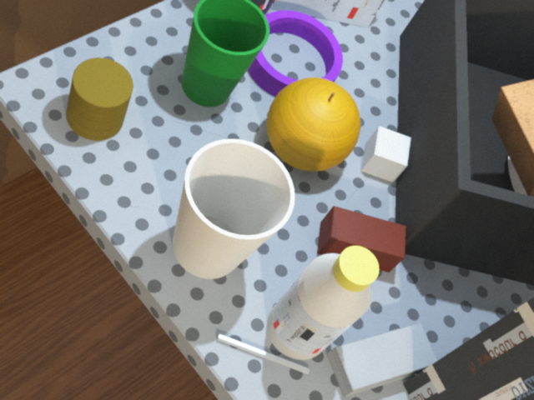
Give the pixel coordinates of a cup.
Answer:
(214, 63)

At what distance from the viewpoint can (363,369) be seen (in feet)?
2.239

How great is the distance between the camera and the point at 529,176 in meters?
0.719

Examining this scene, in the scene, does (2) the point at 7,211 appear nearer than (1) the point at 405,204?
No

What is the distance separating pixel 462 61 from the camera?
0.742 meters

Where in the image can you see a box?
[364, 234]

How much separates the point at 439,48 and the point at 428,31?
0.150ft

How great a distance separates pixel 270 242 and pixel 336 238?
0.192 ft

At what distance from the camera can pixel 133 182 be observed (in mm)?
724

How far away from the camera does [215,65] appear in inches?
28.37

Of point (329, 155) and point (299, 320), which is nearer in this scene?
point (299, 320)

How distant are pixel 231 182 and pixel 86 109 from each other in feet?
0.437

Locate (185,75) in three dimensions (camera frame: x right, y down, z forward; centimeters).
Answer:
(-7.3, -11.2, 76.6)

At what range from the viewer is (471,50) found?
2.944 ft

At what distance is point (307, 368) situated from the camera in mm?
686

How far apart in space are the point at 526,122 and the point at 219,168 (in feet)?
0.858

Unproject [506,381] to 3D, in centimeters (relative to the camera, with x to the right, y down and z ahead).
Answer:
(16.7, 12.7, 59.4)

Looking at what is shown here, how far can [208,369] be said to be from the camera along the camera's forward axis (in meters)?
0.671

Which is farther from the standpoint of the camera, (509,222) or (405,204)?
(405,204)
